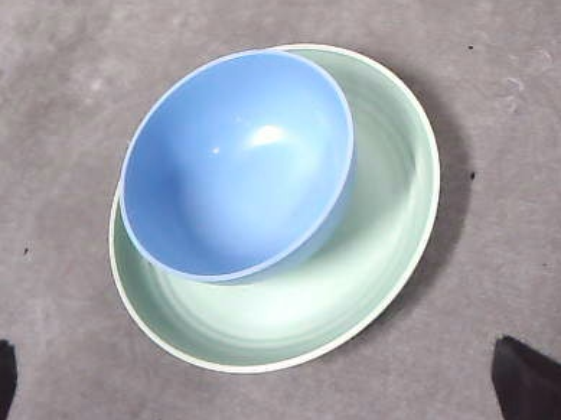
Range to the green plate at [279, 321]? Use centimetres.
Answer:
35.4 centimeters.
Looking down the gripper's axis, how far ahead of the tips is the blue bowl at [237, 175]? Use centimetres.
Answer:
27.7 centimeters.
Relative to my gripper, is the green plate on the left or the right?
Answer:
Right.
Give me the side offset to the blue bowl, measured from the fingertips. Use centimetres.
Answer:
Left by 1.1 centimeters.
